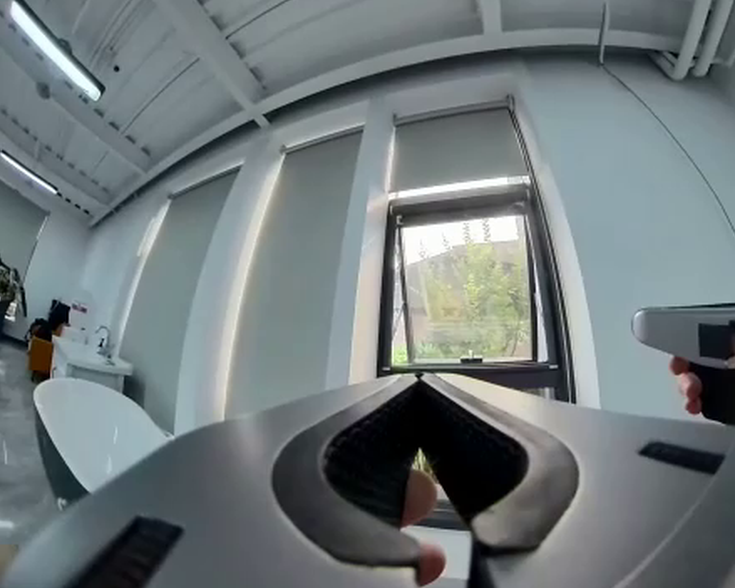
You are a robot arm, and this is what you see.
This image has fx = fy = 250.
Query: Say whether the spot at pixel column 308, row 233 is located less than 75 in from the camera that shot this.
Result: Yes
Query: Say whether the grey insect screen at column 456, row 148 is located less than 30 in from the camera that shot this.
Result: No
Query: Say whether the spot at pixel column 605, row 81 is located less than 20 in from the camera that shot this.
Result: No
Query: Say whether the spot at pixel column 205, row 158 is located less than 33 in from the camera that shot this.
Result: No
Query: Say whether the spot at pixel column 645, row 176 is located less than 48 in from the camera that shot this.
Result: Yes
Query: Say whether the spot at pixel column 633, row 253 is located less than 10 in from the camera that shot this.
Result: No
